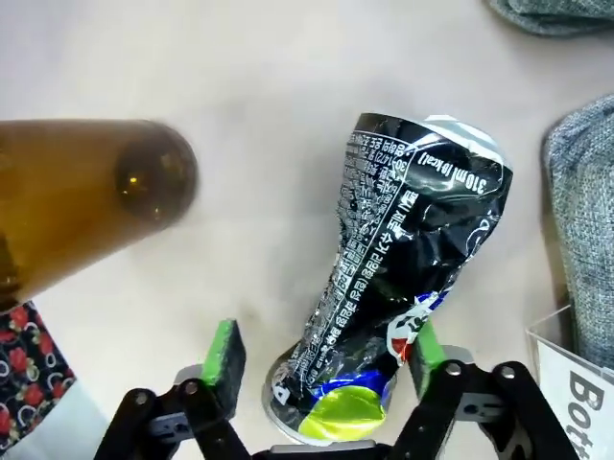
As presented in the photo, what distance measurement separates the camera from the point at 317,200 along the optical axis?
152mm

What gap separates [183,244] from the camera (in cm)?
16.7

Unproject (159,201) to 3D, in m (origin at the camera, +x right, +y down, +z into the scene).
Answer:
(-0.058, -0.013, 0.129)

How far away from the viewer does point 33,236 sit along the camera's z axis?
0.217 feet

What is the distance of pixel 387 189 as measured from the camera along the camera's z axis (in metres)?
0.096

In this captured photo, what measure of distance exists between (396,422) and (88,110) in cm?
24.8

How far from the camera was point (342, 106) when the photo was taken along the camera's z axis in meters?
0.140

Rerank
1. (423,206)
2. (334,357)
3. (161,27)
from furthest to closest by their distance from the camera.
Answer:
(161,27)
(334,357)
(423,206)

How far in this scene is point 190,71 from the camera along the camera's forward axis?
14.4 centimetres

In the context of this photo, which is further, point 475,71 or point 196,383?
point 475,71

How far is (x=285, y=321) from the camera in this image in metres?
0.170

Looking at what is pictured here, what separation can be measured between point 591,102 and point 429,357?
0.472 ft

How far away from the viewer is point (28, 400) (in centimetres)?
53.0

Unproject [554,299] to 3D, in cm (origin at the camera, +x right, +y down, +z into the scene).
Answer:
(12.8, 3.3, 14.6)

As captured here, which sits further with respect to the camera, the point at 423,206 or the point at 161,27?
the point at 161,27

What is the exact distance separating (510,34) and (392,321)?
5.32 inches

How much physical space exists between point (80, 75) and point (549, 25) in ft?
0.782

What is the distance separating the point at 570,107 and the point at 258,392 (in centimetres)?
22.3

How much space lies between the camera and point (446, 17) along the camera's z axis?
4.81 inches

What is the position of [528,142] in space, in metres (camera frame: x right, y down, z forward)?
(0.099, -0.042, 0.131)

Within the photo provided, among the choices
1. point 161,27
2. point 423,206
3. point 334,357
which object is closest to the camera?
point 423,206

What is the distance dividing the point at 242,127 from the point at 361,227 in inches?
3.05

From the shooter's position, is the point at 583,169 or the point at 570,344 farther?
the point at 570,344
